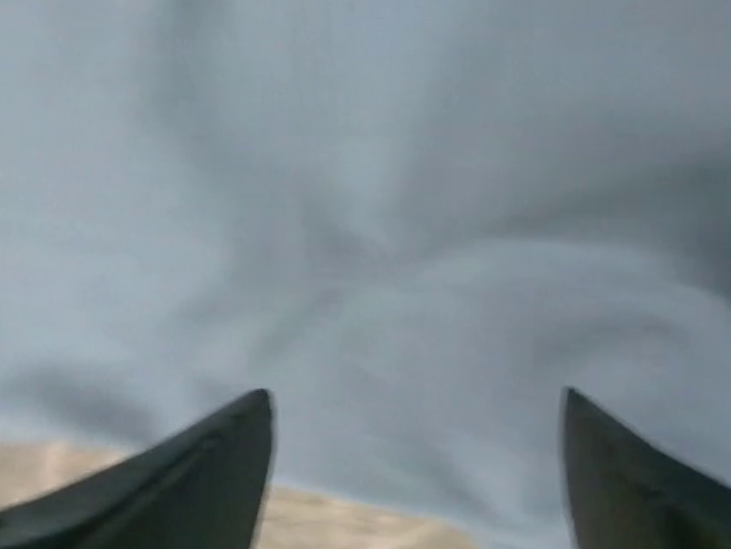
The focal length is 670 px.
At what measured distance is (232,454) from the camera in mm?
123

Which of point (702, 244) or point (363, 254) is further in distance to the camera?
point (363, 254)

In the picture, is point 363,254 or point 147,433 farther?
point 147,433

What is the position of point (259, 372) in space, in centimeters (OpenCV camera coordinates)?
(-3.8, 3.6, 24.8)

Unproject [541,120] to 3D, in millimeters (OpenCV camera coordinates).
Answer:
(44, -39, 167)

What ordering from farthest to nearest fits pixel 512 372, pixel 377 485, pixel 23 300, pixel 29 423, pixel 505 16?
pixel 29 423
pixel 23 300
pixel 377 485
pixel 512 372
pixel 505 16

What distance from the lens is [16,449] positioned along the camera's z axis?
336 millimetres

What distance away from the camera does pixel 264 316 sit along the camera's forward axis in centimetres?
23.4

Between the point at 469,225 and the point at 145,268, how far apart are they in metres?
0.119

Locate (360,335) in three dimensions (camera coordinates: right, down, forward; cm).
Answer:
(-0.1, 2.0, 22.2)

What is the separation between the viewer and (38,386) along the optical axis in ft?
0.994

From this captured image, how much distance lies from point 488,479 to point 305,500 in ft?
0.273

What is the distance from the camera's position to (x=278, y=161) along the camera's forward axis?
201 mm

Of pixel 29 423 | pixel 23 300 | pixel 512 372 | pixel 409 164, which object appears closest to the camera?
pixel 409 164

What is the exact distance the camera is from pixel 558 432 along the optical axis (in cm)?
21.1

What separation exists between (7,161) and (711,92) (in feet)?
0.718

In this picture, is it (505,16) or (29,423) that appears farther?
(29,423)

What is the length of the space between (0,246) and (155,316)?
6.5cm

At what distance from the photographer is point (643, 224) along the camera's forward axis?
0.169 metres

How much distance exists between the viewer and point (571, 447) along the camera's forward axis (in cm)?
13.1

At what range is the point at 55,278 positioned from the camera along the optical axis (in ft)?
0.862

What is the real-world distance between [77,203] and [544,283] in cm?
15.8

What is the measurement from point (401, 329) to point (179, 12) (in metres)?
0.110
